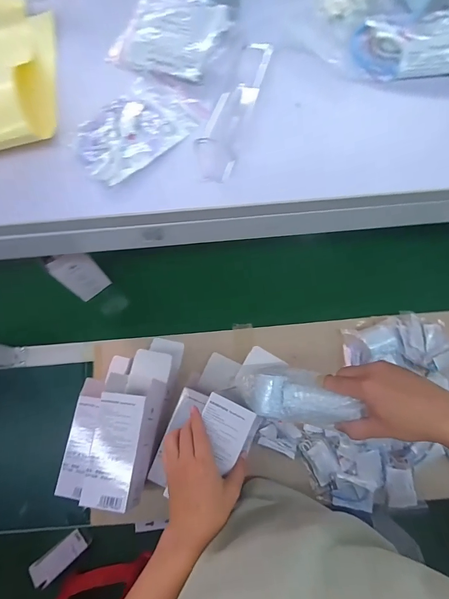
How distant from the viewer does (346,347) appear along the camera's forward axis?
670mm

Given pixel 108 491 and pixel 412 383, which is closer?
pixel 412 383

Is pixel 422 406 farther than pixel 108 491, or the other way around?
pixel 108 491

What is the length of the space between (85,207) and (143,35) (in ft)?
0.52

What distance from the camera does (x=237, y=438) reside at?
0.46 m

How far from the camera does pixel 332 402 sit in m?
0.41

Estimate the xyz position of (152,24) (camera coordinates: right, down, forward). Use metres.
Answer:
(-0.061, -0.232, 0.272)

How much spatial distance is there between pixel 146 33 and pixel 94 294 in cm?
53.9

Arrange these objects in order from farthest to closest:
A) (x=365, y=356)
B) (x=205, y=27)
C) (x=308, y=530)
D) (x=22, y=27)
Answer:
(x=365, y=356) → (x=308, y=530) → (x=22, y=27) → (x=205, y=27)

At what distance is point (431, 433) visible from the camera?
1.162ft

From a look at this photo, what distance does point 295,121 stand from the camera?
0.915 ft

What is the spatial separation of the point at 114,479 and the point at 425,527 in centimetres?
140.1

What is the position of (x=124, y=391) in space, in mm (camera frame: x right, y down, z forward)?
(-182, 167, 583)

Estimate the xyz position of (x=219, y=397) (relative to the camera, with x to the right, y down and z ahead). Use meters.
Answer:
(-0.009, 0.141, 0.464)

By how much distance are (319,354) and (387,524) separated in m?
1.14

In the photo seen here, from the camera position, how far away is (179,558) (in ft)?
1.25

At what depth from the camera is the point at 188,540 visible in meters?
0.39

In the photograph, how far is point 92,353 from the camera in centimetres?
68.3

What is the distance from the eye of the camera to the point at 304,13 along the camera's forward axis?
28.8cm

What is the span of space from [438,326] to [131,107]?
0.71m

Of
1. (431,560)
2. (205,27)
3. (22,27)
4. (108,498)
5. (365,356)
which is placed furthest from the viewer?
(431,560)

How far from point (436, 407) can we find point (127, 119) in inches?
16.11

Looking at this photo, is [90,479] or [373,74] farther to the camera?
[90,479]
